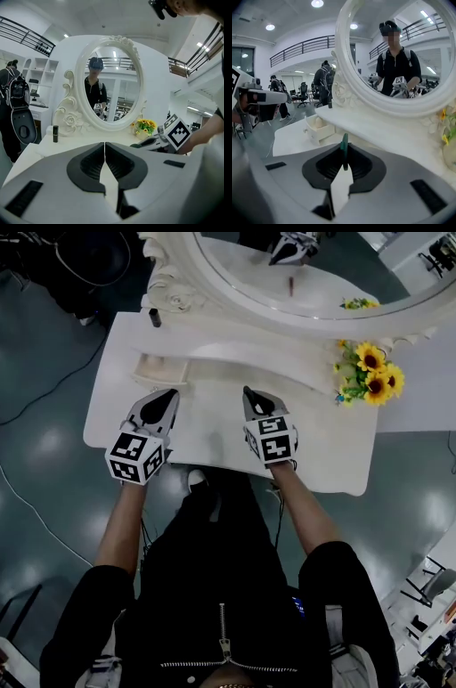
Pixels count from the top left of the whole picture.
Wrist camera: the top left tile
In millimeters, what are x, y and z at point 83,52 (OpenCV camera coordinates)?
(-135, -304, 245)

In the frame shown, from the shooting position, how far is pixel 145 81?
0.517 m

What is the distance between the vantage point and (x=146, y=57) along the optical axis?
0.788 meters

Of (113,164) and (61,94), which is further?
(61,94)

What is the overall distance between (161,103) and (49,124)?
2.152m

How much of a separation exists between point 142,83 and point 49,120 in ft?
6.127

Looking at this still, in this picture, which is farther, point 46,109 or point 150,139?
point 46,109

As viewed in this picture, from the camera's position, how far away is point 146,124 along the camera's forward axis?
47.4cm

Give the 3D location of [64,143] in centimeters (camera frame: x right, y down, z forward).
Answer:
(-20.3, 14.0, 22.6)

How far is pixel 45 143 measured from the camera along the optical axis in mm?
173

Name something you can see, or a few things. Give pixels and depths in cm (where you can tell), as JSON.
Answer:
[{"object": "dark lipstick tube", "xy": [55, 134], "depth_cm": 20.4}, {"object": "backpack", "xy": [11, 98]}]

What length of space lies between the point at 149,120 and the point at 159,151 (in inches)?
13.76

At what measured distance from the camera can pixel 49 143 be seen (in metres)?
0.182

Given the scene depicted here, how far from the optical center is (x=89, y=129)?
338mm

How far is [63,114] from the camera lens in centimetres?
25.5

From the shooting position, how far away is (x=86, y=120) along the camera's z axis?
32.2cm

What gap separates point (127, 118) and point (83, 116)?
0.315 metres

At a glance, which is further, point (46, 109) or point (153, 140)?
point (46, 109)
